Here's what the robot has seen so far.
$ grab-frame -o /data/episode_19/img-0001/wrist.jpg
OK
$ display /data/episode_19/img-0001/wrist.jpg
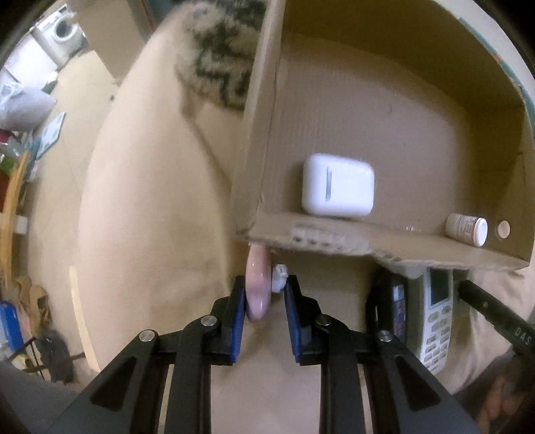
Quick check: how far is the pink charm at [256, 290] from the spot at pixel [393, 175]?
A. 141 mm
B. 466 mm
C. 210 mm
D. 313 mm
A
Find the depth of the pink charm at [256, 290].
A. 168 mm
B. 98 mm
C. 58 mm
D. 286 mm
B
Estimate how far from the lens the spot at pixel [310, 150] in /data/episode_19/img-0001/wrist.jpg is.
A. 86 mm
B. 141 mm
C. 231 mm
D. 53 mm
B
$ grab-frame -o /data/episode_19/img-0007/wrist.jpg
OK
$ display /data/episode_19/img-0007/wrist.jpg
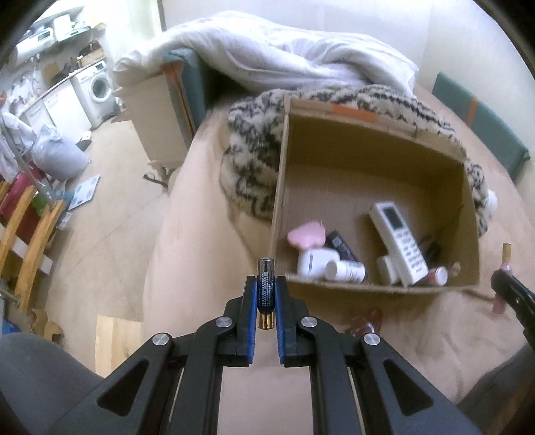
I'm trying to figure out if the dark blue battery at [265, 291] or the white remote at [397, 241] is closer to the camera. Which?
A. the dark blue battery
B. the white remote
A
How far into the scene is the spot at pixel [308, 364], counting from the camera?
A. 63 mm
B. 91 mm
A
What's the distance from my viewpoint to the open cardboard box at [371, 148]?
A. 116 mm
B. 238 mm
B
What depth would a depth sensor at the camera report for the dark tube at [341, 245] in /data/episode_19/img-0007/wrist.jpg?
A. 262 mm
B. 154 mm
A
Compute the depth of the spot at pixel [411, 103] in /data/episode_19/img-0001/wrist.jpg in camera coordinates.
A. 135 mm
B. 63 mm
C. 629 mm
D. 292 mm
A
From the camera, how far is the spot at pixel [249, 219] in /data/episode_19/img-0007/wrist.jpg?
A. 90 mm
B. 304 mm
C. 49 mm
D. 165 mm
B
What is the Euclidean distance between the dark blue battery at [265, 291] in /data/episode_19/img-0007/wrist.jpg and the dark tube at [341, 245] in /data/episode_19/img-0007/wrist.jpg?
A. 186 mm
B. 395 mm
A
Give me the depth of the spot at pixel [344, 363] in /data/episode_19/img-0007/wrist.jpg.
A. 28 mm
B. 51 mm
B
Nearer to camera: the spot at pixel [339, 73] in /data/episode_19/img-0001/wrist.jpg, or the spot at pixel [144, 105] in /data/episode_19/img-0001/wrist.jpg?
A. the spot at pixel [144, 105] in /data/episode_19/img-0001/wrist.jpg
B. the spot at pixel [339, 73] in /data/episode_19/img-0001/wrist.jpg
B
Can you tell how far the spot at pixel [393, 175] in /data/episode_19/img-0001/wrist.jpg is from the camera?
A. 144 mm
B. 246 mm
A
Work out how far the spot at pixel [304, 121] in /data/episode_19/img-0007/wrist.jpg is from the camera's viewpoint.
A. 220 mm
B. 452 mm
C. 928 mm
A
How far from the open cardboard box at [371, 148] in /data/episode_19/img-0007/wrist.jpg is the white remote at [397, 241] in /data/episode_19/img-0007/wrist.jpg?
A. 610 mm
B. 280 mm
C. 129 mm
C
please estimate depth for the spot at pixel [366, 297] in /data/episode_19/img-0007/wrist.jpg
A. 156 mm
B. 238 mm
B
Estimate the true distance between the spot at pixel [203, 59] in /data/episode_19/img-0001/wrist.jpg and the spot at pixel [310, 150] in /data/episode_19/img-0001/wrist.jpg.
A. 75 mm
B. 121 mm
B
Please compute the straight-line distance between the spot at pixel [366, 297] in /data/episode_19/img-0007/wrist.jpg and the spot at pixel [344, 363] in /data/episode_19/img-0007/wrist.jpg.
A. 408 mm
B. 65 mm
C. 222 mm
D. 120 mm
C
